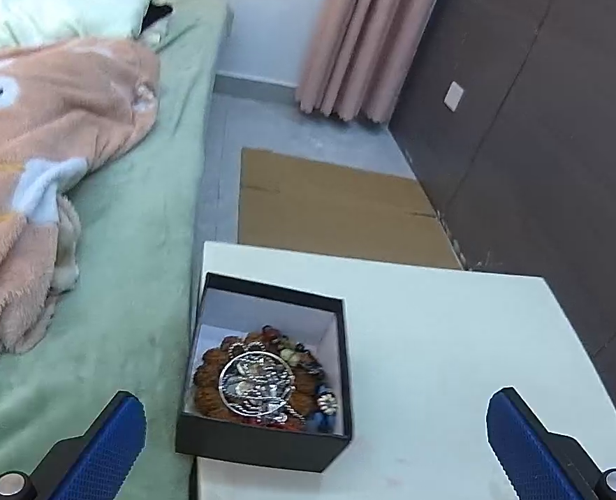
Where along the depth axis is the white square table located at (452,385), counting from the camera? Use inches. Return JSON.
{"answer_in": 14.2}
From where this photo was taken, how far away is the open black jewelry box located at (267,375)? Use inches. Return JSON.
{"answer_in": 11.3}
Which has the larger depth value, the surface at (512,176) or the green bed located at (147,260)? Return JSON.
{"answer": "surface at (512,176)"}
